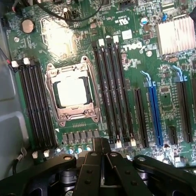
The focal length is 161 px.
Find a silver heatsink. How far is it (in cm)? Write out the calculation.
Location: (175, 34)
Opposite edges: (158, 40), (194, 31)
Size in the image = sqrt((194 - 158)^2 + (40 - 31)^2) = 37 px
Actual size: about 4.7 cm
Depth = focal length * actual size / size in the image = 161 * 4.7 / 37 = 20.5 cm
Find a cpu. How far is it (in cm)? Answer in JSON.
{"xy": [72, 92], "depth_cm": 24.6}
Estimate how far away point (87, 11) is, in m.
0.236
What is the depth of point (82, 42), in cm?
24.3
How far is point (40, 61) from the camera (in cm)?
25.6
